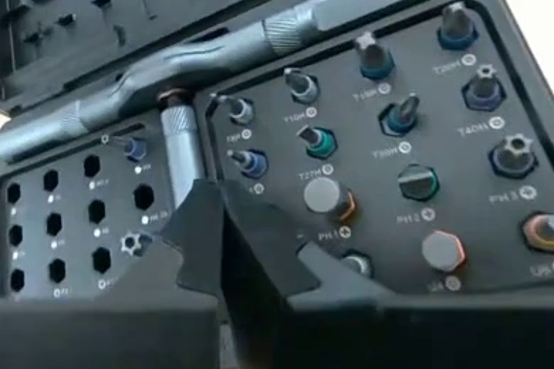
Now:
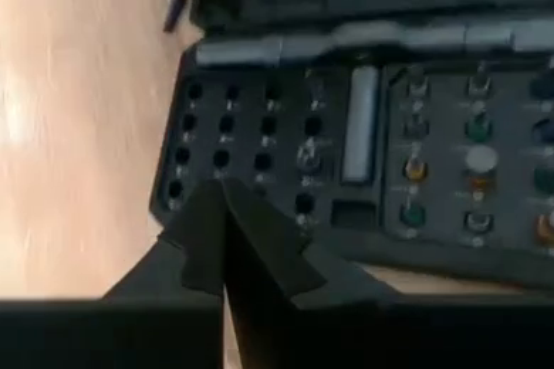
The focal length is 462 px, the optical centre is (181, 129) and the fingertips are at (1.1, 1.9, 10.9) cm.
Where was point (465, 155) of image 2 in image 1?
[304, 190]
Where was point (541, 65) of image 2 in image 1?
[355, 44]
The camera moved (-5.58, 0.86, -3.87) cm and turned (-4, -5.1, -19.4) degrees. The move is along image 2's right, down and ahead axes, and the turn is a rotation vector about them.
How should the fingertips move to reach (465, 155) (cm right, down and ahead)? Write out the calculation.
Same point in image 1: (304, 190)
Lens distortion: small
Without the rotation = (304, 190) rotated by (4, 5.1, 19.4) degrees = (324, 204)
Disparity in x = 324 - 465 = -141 px
Pixels from centre = 324 - 181 = 143 px
Depth = (focal length * move right - pixels from centre * move ahead) / disparity = (462 * (-5.58) - 143 * (-3.87)) / (-141) = (-2577.96 - (-553.41)) / (-141) = -2024.55 / (-141) = 14.4 cm
Right of the camera = (x - centre x) * depth / focal length = (465 - 181) * 14.4 / 462 = 8.9 cm
Down from the camera = (y - centre y) * depth / focal length = (155 - 129) * 14.4 / 462 = 0.8 cm
Offset = (right, down, depth) - fingertips = (8.9, 0.8, 14.4) - (1.1, 1.9, 10.9) = (7.8, -1.1, 3.5) cm
Between the fingers? no
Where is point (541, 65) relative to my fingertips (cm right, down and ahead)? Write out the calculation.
Same point in image 1: (355, 44)
Lens distortion: small
Without the rotation = (355, 44) rotated by (4, 5.1, 19.4) degrees = (431, 80)
Disparity in x = 431 - 541 = -110 px
Pixels from centre = 431 - 181 = 250 px
Depth = (focal length * move right - pixels from centre * move ahead) / disparity = (462 * (-5.58) - 250 * (-3.87)) / (-110) = (-2577.96 - (-967.5)) / (-110) = -1610.46 / (-110) = 14.6 cm
Right of the camera: about 11.6 cm
Down from the camera: about -2.0 cm
Offset = (right, down, depth) - fingertips = (11.6, -2.0, 14.6) - (1.1, 1.9, 10.9) = (10.5, -3.9, 3.7) cm
Between the fingers? no
